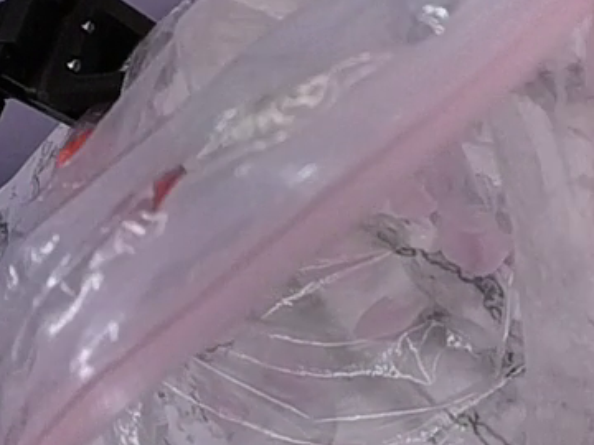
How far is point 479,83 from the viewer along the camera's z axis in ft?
0.744

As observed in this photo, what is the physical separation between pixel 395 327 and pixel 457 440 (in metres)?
0.049

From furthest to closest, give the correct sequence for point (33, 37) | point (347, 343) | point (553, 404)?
point (33, 37) → point (347, 343) → point (553, 404)

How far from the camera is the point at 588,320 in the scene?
6.18 inches

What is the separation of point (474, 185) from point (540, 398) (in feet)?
0.288

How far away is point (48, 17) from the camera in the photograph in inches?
10.19

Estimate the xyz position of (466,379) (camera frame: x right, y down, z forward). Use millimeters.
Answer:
(54, 50, 170)

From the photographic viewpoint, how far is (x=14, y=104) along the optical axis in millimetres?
595

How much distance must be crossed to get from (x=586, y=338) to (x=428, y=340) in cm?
5.4

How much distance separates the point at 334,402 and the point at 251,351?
49 millimetres

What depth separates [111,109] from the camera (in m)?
0.272

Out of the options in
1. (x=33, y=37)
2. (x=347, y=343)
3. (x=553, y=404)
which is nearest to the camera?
(x=553, y=404)

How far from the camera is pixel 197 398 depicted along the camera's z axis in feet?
0.758

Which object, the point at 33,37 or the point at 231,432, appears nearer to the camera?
the point at 231,432

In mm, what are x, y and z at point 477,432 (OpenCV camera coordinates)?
(54, 64, 158)

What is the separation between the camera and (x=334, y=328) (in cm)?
21.2

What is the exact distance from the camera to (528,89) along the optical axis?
216 millimetres

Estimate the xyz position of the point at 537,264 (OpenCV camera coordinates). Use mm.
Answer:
(80, 14, 179)

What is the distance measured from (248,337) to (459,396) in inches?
3.85

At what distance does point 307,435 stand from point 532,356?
8.3cm

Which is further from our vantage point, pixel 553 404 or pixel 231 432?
pixel 231 432

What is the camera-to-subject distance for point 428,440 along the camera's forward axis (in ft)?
0.543
